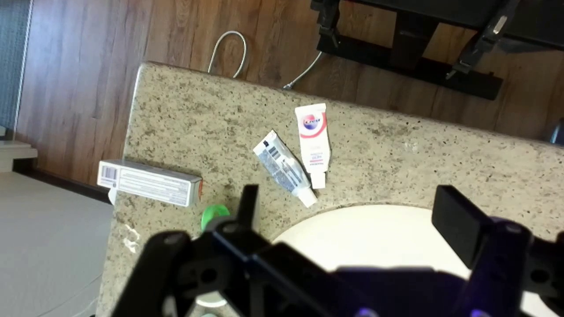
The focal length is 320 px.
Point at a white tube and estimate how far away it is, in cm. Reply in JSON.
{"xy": [313, 142], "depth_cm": 38.5}
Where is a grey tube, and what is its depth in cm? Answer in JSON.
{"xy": [283, 165], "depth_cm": 39.8}
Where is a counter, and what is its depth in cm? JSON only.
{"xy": [211, 115], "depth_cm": 42.4}
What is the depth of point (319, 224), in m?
0.394
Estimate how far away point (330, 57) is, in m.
1.197
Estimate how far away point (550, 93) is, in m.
1.029
